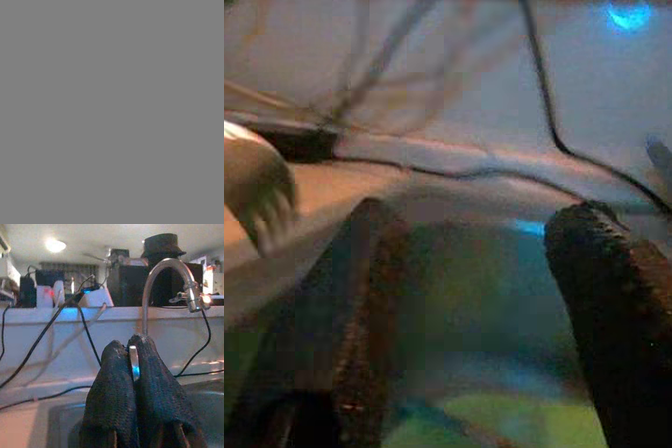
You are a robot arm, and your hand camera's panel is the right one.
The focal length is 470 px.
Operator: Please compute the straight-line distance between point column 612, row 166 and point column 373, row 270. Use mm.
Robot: They're about 417 mm apart.
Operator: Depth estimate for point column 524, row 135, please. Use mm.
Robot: It's about 486 mm away.
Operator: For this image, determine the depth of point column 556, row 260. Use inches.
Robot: It's about 3.9 in away.
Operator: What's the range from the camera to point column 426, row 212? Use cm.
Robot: Estimated at 41.9 cm.
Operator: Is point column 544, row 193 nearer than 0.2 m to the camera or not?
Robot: no
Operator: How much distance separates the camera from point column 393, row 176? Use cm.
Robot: I'd estimate 50.9 cm.
